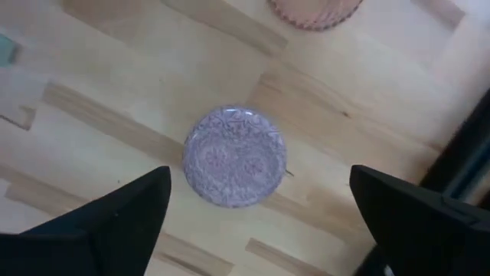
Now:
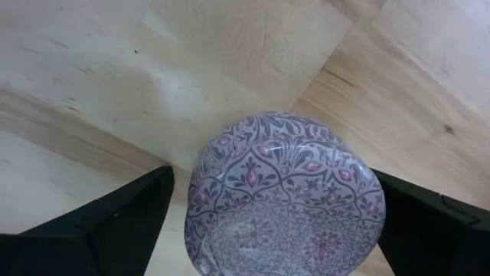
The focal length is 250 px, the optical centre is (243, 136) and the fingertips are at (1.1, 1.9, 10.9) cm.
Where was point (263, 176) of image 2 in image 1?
[215, 123]
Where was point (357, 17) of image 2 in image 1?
[272, 54]
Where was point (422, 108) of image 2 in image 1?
[324, 102]
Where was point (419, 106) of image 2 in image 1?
[323, 101]
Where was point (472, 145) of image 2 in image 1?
[364, 124]
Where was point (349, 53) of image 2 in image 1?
[272, 73]
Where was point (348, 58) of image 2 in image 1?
[273, 76]
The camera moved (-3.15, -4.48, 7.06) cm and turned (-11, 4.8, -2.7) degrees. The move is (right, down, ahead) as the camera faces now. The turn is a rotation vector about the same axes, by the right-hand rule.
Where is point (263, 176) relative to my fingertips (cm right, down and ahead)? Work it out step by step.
Match in image 1: (215, 123)
Lens distortion: small
Without the rotation = (215, 123) rotated by (11, -4.8, 2.7) degrees = (194, 71)
Parallax in y = 71 - 176 = -105 px
Pixels from centre = 71 - 136 = -65 px
Depth = (focal length * move down - pixels from centre * move ahead) / parallax = (250 * (-4.48) - (-65) * 7.06) / (-105) = (-1120 - (-458.9)) / (-105) = -661.1 / (-105) = 6.3 cm
Right of the camera = (x - centre x) * depth / focal length = (263 - 243) * 6.3 / 250 = 0.5 cm
Down from the camera = (y - centre y) * depth / focal length = (176 - 136) * 6.3 / 250 = 1.0 cm
Offset = (right, down, depth) - fingertips = (0.5, 1.0, 6.3) - (1.1, 1.9, 10.9) = (-0.6, -0.9, -4.6) cm
Is that point where the fingertips would close? no
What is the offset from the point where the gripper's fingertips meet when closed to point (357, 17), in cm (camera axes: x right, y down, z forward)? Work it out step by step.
Match in image 1: (272, 54)
Lens distortion: small
Without the rotation = (272, 54) rotated by (11, -4.8, 2.7) degrees = (258, -2)
Parallax in x = 258 - 357 = -99 px
Pixels from centre = 258 - 243 = 15 px
Depth = (focal length * move right - pixels from centre * move ahead) / parallax = (250 * (-3.15) - 15 * 7.06) / (-99) = (-787.5 - 105.9) / (-99) = -893.4 / (-99) = 9.0 cm
Right of the camera = (x - centre x) * depth / focal length = (357 - 243) * 9.0 / 250 = 4.1 cm
Down from the camera = (y - centre y) * depth / focal length = (17 - 136) * 9.0 / 250 = -4.3 cm
Offset = (right, down, depth) - fingertips = (4.1, -4.3, 9.0) - (1.1, 1.9, 10.9) = (3.0, -6.2, -1.9) cm
Is that point where the fingertips would close? no
